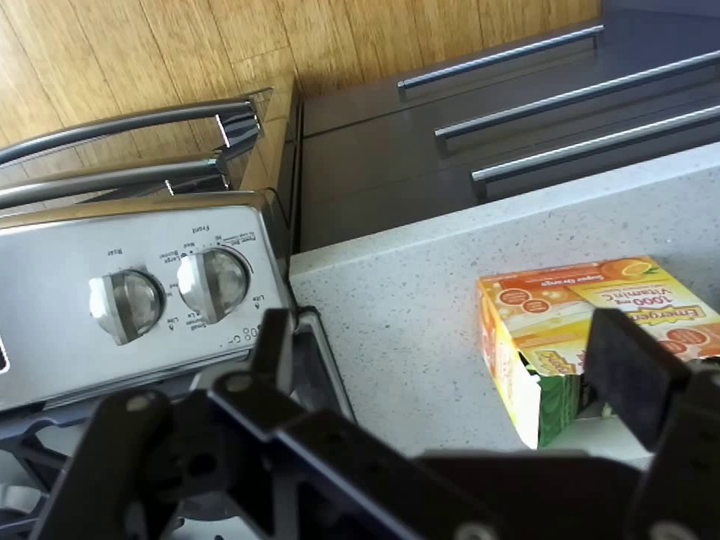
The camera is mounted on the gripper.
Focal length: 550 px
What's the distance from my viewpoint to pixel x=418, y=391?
51.0 centimeters
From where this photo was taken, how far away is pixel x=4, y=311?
42.2 centimeters
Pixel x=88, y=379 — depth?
43.4 centimeters
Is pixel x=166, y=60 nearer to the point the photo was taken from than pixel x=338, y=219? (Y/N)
N
